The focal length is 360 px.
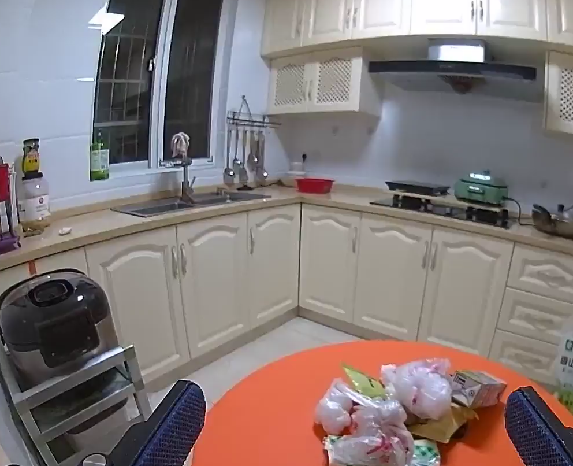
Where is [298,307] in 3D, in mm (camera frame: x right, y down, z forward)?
(80, 506, 2515)

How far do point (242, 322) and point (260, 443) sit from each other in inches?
63.28

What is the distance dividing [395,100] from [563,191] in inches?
50.06

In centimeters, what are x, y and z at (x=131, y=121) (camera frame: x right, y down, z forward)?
(-100.2, -72.1, 217.6)

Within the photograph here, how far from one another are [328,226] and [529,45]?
159.7cm

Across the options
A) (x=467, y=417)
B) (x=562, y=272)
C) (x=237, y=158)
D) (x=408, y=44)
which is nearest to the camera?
(x=467, y=417)

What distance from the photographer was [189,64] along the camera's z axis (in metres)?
2.331

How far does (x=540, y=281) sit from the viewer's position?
1.508m

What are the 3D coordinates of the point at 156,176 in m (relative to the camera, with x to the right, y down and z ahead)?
(-0.795, -0.354, 2.174)

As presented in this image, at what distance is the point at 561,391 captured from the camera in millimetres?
1363

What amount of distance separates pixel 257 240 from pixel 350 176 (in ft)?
3.229

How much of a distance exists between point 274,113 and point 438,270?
1.676 meters

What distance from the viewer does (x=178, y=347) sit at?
1.753 meters

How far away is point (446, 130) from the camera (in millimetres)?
2222

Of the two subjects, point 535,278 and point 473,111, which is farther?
point 473,111

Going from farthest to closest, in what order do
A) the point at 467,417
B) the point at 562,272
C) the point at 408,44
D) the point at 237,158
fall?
the point at 237,158 → the point at 408,44 → the point at 562,272 → the point at 467,417

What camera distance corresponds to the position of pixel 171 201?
2071 mm

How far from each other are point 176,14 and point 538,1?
2178mm

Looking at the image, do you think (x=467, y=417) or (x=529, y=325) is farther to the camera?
(x=529, y=325)

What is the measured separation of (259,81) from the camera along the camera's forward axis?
2.663 metres

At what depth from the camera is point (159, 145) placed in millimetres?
2269

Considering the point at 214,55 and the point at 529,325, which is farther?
the point at 214,55

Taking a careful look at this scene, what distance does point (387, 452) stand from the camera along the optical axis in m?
0.442
